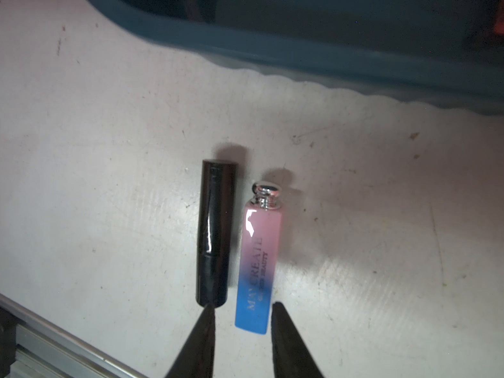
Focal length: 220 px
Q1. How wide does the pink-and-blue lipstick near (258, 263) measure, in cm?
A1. 2.0 cm

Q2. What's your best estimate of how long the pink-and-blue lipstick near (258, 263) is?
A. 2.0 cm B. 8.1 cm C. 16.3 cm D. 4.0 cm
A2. B. 8.1 cm

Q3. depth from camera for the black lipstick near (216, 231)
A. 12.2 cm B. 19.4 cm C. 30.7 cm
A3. A. 12.2 cm

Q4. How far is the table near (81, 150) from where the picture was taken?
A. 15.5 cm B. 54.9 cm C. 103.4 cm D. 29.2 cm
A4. A. 15.5 cm

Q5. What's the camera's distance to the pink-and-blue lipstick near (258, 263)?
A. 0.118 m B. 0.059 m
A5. A. 0.118 m

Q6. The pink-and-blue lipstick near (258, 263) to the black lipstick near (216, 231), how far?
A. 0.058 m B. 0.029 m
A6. B. 0.029 m

